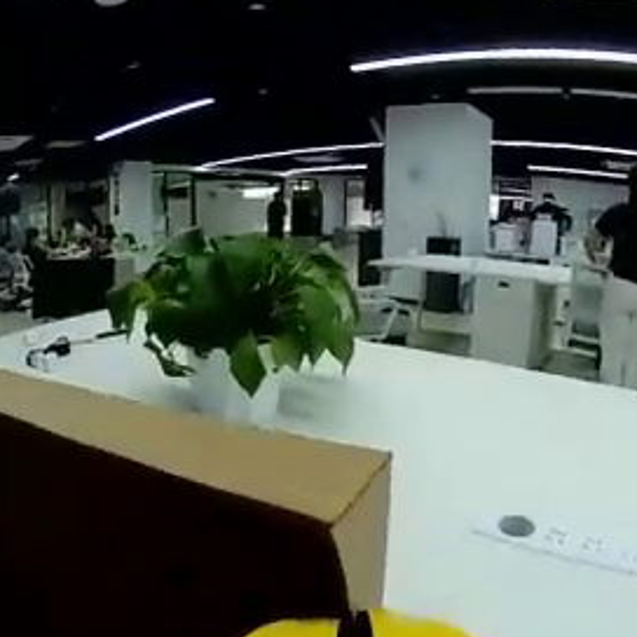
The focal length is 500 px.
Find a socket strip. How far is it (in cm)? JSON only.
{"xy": [598, 544], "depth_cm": 45.4}
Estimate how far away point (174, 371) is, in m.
0.791
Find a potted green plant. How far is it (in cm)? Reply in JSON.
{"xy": [240, 310], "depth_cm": 62.4}
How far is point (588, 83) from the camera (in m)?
3.627
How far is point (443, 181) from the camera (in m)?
5.129
